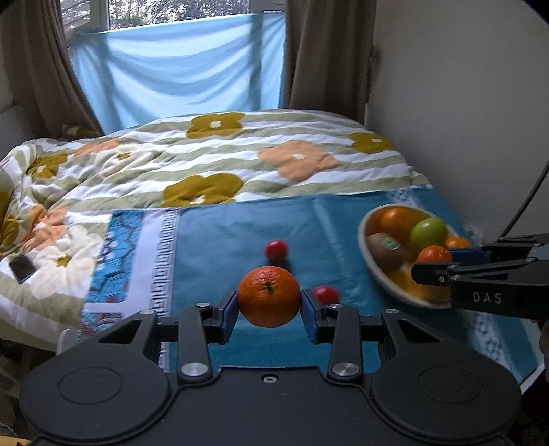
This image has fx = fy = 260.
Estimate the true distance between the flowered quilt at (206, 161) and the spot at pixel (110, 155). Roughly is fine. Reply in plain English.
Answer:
As the crow flies, the flowered quilt at (206, 161) to the spot at pixel (110, 155) is 452 millimeters.
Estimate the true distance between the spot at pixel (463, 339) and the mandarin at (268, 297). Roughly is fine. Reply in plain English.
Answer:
As the crow flies, the spot at pixel (463, 339) to the mandarin at (268, 297) is 316 millimeters.
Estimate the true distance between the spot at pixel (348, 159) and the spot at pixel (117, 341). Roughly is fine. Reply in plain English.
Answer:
As the crow flies, the spot at pixel (348, 159) to the spot at pixel (117, 341) is 1005 millimeters.
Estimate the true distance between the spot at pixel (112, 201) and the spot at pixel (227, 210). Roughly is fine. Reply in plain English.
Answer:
As the crow flies, the spot at pixel (112, 201) to the spot at pixel (227, 210) is 579 millimeters.
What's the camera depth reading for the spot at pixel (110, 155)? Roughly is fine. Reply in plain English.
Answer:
The distance between the lens and the spot at pixel (110, 155) is 898 millimeters.
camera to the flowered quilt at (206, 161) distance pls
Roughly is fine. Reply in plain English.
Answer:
The z-distance from the camera to the flowered quilt at (206, 161) is 889 millimeters.
